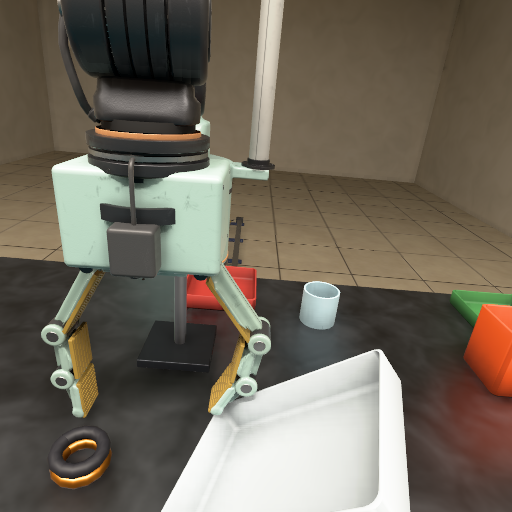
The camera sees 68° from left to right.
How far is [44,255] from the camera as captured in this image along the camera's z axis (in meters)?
2.670

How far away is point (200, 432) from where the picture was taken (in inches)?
15.16

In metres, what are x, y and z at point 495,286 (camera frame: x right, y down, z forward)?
(1.822, 0.232, 2.862)

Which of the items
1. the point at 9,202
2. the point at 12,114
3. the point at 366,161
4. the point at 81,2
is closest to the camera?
the point at 81,2

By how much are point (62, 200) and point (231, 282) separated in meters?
0.144

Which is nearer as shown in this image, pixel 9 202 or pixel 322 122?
pixel 9 202

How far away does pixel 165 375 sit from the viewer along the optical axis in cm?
45.7

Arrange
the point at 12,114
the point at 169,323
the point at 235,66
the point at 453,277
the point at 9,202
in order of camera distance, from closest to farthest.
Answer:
1. the point at 169,323
2. the point at 453,277
3. the point at 9,202
4. the point at 12,114
5. the point at 235,66

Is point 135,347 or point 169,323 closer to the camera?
point 135,347

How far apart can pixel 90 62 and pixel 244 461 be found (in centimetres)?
33.2

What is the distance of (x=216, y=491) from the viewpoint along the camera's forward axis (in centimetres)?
31.8

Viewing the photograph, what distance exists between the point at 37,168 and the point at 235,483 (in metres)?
5.823

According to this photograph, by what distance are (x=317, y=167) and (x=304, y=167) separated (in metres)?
0.227

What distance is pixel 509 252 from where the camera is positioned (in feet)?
11.893

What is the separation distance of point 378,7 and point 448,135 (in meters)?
2.186

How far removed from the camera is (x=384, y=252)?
10.910 feet

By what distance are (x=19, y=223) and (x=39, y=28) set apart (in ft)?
14.155

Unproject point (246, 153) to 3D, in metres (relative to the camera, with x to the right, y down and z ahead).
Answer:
(-0.164, -1.767, 6.485)

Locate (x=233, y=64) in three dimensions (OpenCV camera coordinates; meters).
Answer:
(-0.356, -3.029, 5.950)

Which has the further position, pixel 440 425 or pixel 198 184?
pixel 440 425

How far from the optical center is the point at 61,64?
19.593 ft

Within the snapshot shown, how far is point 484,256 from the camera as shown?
3458 mm

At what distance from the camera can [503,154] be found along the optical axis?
4329mm
